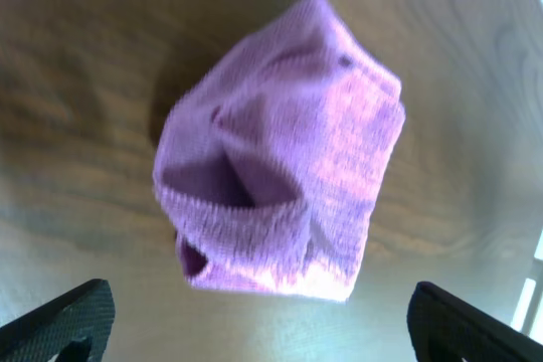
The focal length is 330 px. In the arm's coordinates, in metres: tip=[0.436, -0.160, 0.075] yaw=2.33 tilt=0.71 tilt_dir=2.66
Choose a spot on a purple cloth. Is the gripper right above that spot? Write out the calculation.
Purple cloth: at (283, 127)
Spot straight below the gripper: (190, 250)
Error right in the picture ≈ 0.052 m
Error up in the picture ≈ 0.045 m
Picture right, in the arm's axes = (cos(yaw), sin(yaw)) = (cos(2.33), sin(2.33)) = (-0.688, 0.725)
Picture up, in the arm's axes = (-sin(yaw), cos(yaw)) = (-0.725, -0.688)
Move = error right · picture right + error up · picture up = 0.052 · (-0.688, 0.725) + 0.045 · (-0.725, -0.688) = (-0.068, 0.007) m
Goal = tip + move = (0.436, -0.160) + (-0.068, 0.007) = (0.368, -0.153) m
Distance to move = √((-0.068)² + 0.007²) = 0.068 m
Lined up (within 0.02 m)? 0.068 ≥ 0.02, so no
